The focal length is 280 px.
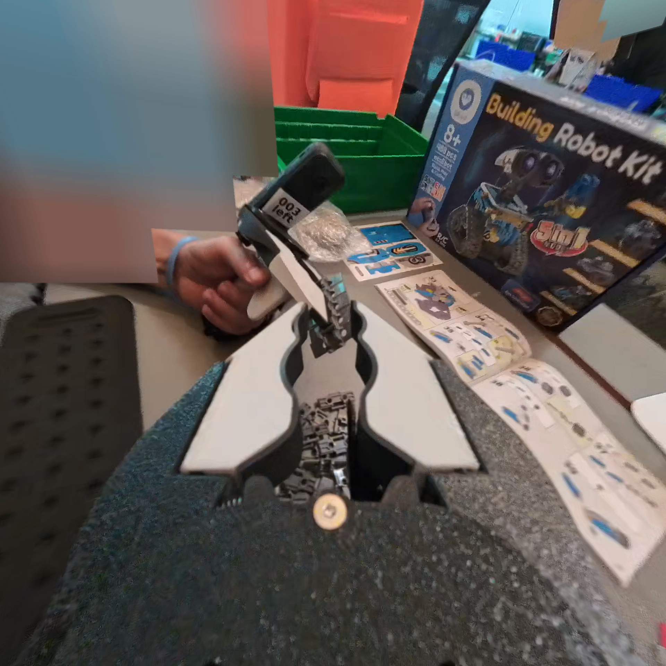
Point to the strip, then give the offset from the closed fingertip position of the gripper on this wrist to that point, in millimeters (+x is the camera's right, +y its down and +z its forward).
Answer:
(336,310), offset (4, -1, 42)

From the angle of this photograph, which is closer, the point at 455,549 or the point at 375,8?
the point at 455,549

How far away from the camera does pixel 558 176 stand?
0.322 metres

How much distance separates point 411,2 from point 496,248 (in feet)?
1.634

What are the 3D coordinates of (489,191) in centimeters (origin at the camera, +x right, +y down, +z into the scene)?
(22.1, -19.9, 39.4)

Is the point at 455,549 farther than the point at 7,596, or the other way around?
the point at 7,596

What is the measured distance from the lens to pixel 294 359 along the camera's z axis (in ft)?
0.334

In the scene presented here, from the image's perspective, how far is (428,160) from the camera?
451mm

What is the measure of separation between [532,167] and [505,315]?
0.624ft

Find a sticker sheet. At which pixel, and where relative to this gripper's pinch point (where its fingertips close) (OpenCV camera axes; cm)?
(389, 252), offset (9.5, -11.9, 31.2)

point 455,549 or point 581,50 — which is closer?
point 455,549

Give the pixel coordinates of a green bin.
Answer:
(346,151)

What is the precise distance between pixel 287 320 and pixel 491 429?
0.080 m

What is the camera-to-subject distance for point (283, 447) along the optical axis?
0.069 m

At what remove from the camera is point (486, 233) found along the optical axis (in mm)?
422

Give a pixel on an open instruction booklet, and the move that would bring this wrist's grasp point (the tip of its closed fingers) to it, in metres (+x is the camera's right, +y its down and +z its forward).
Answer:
[468,324], offset (0.179, 0.004, 0.215)

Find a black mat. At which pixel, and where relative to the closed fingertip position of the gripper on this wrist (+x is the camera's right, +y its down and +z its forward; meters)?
(61, 378), offset (-0.226, 0.053, 0.081)

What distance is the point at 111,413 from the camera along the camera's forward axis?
0.224 meters

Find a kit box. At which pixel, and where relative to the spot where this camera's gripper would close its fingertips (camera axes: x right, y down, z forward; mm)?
(540, 198), offset (258, -152, 194)

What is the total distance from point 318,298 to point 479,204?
35.5 centimetres

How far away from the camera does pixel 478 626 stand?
3.9 cm

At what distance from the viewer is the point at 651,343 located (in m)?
0.428

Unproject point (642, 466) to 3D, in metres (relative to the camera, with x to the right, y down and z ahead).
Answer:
(0.326, 0.140, 0.294)
